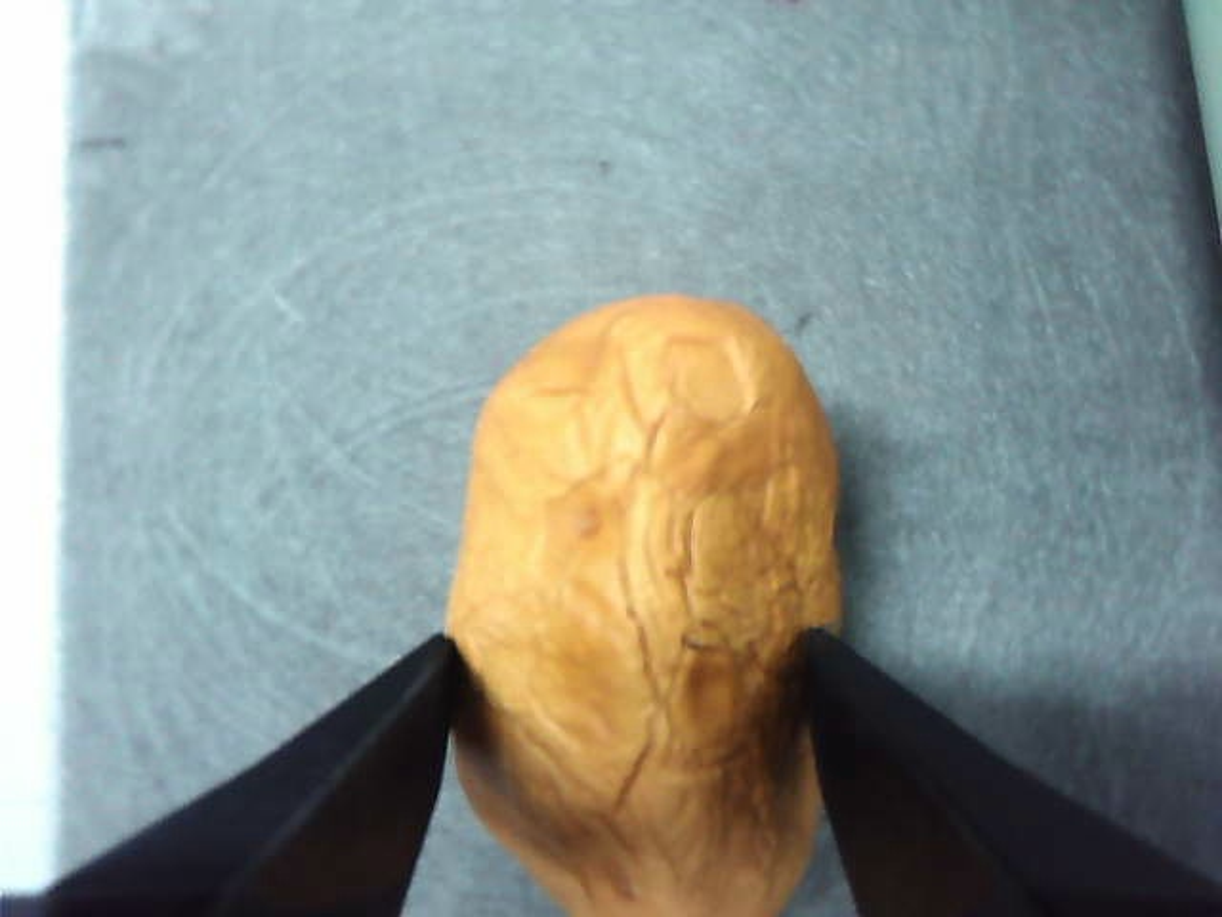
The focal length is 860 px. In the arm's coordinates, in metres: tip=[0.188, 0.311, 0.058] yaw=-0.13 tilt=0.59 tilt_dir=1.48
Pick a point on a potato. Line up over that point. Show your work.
Potato: at (646, 562)
Spot straight below the gripper: (633, 662)
Error right in the picture ≈ 0.002 m
Error up in the picture ≈ 0.012 m
Picture right, in the arm's axes = (cos(yaw), sin(yaw)) = (cos(-0.13), sin(-0.13)) = (0.992, -0.130)
Picture up, in the arm's axes = (-sin(yaw), cos(yaw)) = (0.130, 0.992)
Move = error right * picture right + error up * picture up = 0.002 * (0.992, -0.130) + 0.012 * (0.130, 0.992) = (0.004, 0.012) m
Target = tip + move = (0.188, 0.311) + (0.004, 0.012) = (0.192, 0.323) m
Length of the move = sqrt(0.004^2 + 0.012^2) = 0.013 m
Lined up before the move (within 0.02 m)? 0.013 < 0.02, so yes
